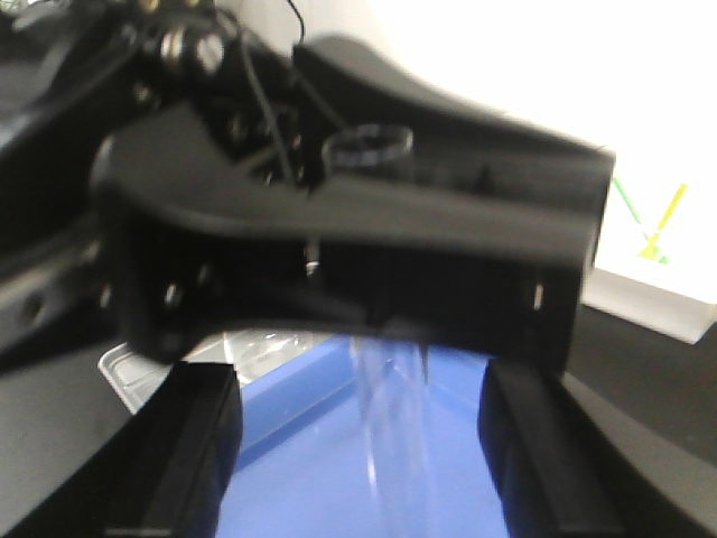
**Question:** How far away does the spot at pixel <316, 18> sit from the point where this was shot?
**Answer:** Approximately 37.9 inches

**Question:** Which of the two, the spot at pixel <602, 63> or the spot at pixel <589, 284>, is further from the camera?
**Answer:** The spot at pixel <602, 63>

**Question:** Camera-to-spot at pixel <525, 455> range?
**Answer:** Approximately 3.2 inches

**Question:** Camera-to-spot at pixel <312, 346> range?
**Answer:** Approximately 16.3 inches

